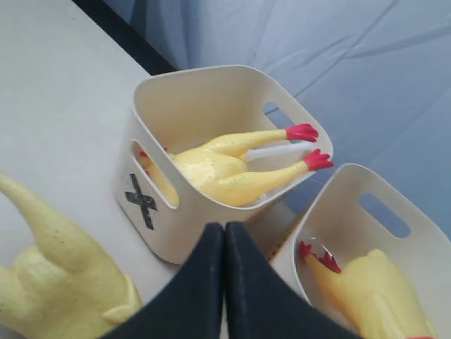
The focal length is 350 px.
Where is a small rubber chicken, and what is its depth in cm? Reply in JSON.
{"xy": [371, 292], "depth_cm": 33.4}
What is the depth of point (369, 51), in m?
0.536
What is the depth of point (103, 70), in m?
0.572
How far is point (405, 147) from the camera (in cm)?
55.3
